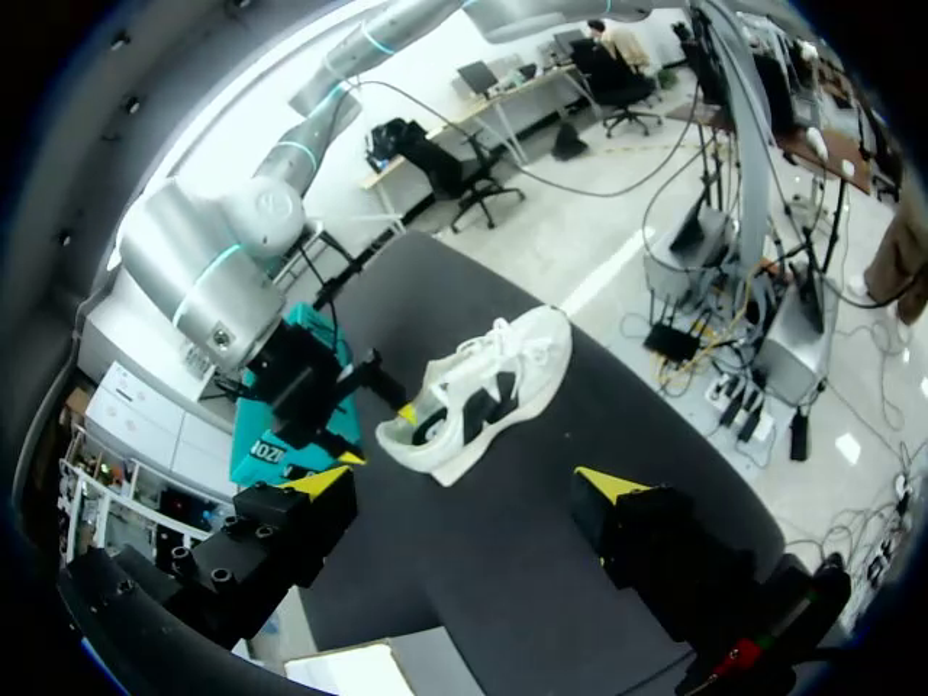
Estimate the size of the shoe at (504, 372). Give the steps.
Real span ≈ 28.4 cm
Edge pixels: (395, 460), (568, 321)
Span in the image = √((568 − 395)² + (460 − 321)²) = 222 px
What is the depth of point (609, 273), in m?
1.40
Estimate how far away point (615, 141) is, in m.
2.08
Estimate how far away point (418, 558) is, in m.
0.35
